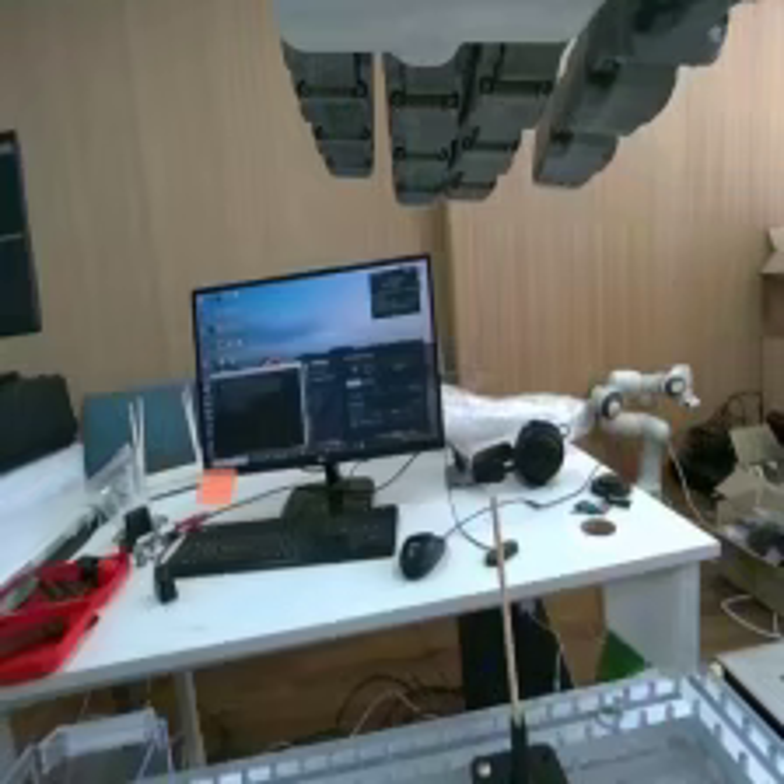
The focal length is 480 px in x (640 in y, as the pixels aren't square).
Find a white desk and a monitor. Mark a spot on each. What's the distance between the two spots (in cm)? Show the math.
White desk: at (264, 617), depth ≈ 71.7 cm
Monitor: at (320, 376), depth ≈ 103.2 cm
Offset in the image plane ≈ 28.2 cm
Depth offset = 103.2 - 71.7 = 31.5 cm
Straight-line distance = sqrt(offset in the image plane^2 + depth offset^2) = sqrt(28.2^2 + 31.5^2) = 42.3 cm
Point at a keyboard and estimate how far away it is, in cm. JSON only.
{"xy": [281, 540], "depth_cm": 89.6}
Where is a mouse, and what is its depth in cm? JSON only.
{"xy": [421, 554], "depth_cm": 76.9}
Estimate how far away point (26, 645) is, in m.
0.712
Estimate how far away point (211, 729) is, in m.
1.657
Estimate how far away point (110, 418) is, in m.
2.075
